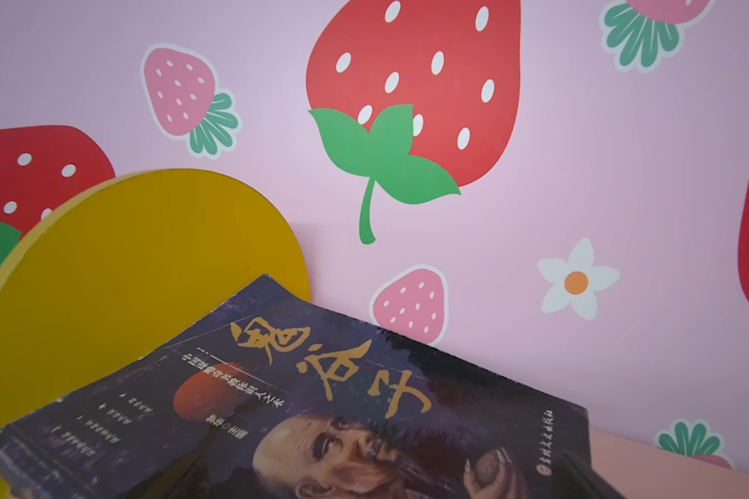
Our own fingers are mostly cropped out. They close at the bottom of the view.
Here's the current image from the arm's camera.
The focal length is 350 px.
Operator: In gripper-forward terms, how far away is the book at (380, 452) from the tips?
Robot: about 0.040 meters
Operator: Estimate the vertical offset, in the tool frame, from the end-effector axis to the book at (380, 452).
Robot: 0.042 meters down
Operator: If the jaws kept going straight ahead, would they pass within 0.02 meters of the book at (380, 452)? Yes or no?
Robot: no
